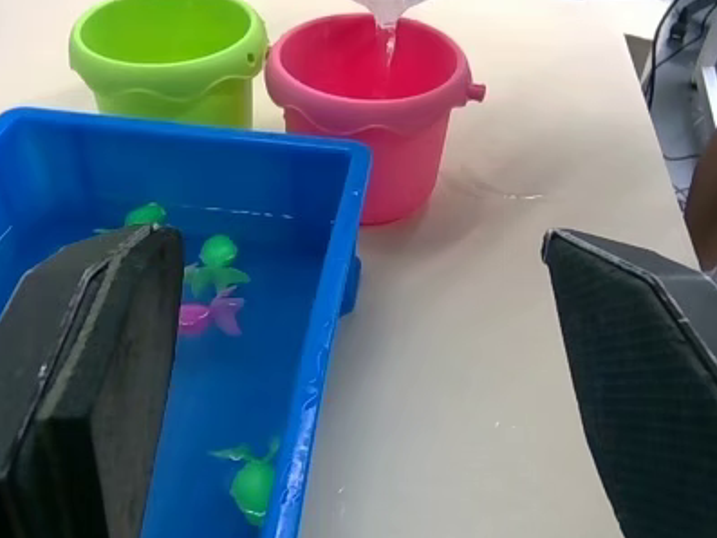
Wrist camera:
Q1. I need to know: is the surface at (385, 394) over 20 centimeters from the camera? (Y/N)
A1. Y

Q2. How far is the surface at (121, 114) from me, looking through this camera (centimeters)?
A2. ~41.3 centimeters

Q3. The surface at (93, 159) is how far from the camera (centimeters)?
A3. ~38.4 centimeters

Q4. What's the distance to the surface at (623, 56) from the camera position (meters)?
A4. ~0.635 meters

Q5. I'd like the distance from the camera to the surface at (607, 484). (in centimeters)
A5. ~8.6 centimeters

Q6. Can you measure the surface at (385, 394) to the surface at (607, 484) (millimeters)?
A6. ~259 millimeters

